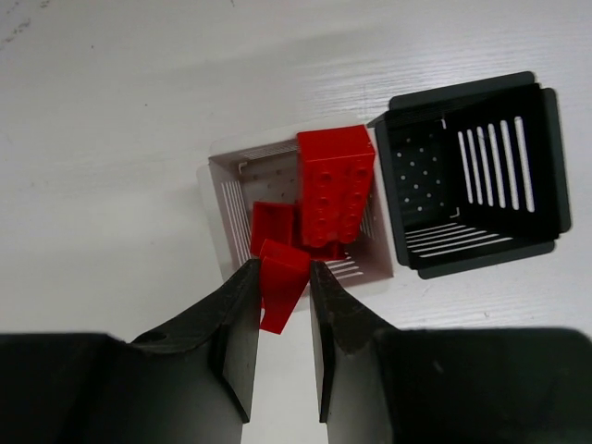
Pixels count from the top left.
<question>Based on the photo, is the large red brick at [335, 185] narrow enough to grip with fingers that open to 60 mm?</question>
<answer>Yes.</answer>
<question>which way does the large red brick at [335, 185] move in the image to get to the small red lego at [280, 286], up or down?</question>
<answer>Down.</answer>
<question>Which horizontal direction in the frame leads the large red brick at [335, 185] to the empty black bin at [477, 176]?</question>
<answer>Right.</answer>
